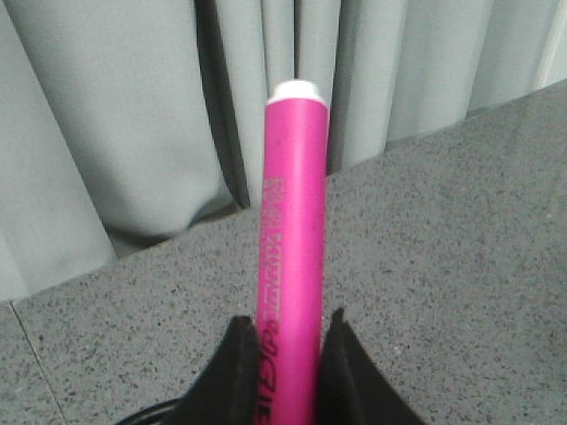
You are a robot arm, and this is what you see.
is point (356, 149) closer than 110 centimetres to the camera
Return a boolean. True
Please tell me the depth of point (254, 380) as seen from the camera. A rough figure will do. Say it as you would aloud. Nine centimetres.
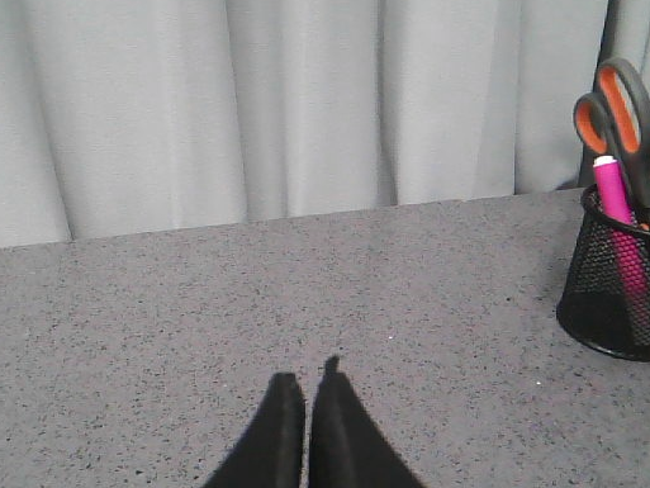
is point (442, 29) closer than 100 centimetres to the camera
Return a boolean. True
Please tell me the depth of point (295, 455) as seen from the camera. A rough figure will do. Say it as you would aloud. Eight centimetres.
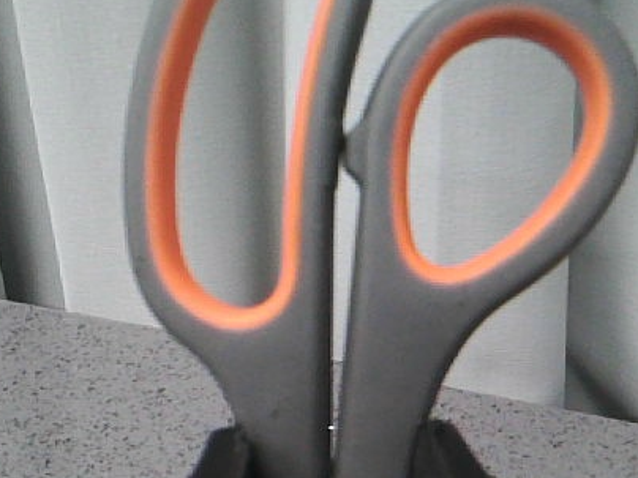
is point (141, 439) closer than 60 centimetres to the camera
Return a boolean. True
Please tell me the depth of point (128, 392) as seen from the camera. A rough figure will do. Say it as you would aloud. Thirty-three centimetres.
